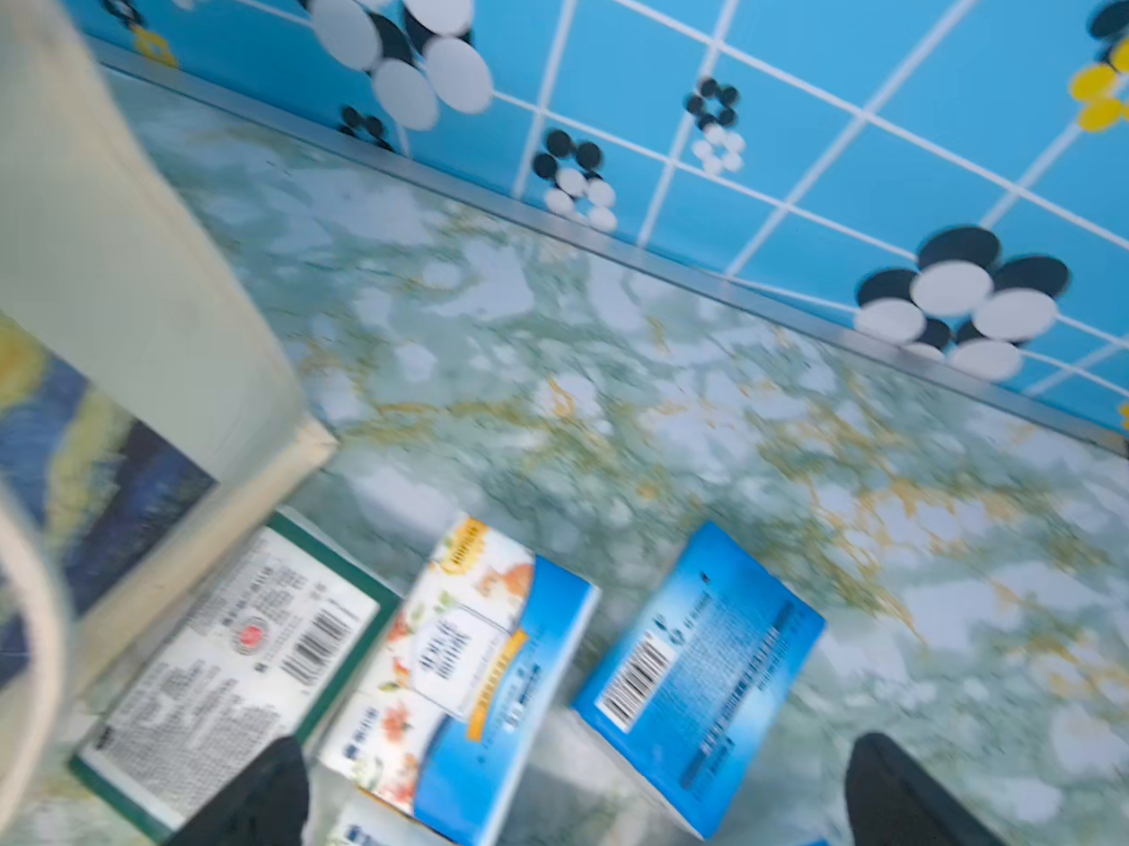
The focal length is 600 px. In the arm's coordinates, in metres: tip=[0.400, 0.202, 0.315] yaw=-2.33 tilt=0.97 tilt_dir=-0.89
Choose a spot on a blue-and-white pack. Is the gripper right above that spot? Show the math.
Blue-and-white pack: pixel (683, 698)
Where the gripper would land: (481, 771)
Error right in the image ~ 0.107 m
Error up in the image ~ 0.033 m
Image right, in the arm's axes = (cos(yaw), sin(yaw)) = (cos(-2.33), sin(-2.33)) = (-0.688, -0.725)
Image up, in the arm's axes = (-sin(yaw), cos(yaw)) = (0.725, -0.688)
Move = error right * image right + error up * image up = 0.107 * (-0.688, -0.725) + 0.033 * (0.725, -0.688) = (-0.050, -0.100) m
Goal = tip + move = (0.400, 0.202) + (-0.050, -0.100) = (0.350, 0.102) m
Length of the move = sqrt((-0.050)**2 + (-0.100)**2) = 0.112 m
Lined up (within 0.02 m)? 0.112 >= 0.02, so no
